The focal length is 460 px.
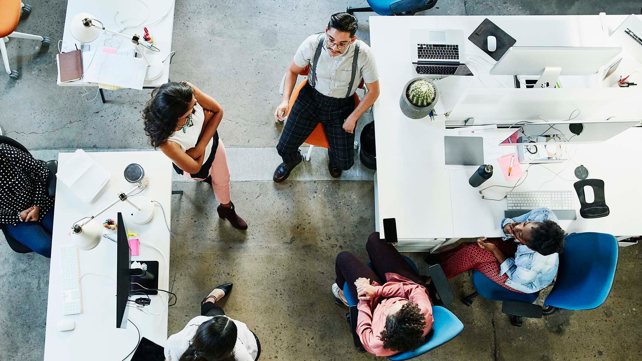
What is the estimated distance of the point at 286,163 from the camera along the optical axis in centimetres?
337

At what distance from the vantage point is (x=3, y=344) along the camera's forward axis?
3004mm

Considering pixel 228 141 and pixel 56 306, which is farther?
pixel 228 141

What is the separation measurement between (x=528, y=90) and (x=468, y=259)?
40.9 inches

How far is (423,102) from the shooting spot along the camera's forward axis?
2.79 meters

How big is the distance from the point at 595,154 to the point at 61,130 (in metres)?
3.75

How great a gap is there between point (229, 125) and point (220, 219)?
2.54ft

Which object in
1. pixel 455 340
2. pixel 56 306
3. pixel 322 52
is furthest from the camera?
pixel 455 340

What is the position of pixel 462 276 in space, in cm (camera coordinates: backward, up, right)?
(-348, -72, 103)

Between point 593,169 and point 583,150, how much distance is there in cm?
13

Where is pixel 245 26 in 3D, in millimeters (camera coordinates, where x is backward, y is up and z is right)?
(-3892, 1288, -648)

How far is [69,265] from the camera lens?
7.90 ft

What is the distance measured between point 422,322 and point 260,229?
1.58 m

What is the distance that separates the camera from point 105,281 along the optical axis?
7.94 feet

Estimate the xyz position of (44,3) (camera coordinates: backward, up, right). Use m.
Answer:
(-3.78, 1.51, -2.36)

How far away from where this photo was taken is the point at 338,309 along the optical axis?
329 cm

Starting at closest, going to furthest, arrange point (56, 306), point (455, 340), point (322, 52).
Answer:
point (56, 306) → point (322, 52) → point (455, 340)

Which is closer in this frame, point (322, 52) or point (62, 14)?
point (322, 52)

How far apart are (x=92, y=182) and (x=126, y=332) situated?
87cm

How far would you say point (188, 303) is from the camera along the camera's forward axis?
3220mm

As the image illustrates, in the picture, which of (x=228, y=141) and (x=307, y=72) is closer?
(x=307, y=72)

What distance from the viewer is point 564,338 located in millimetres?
3393

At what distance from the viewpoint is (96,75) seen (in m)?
2.86
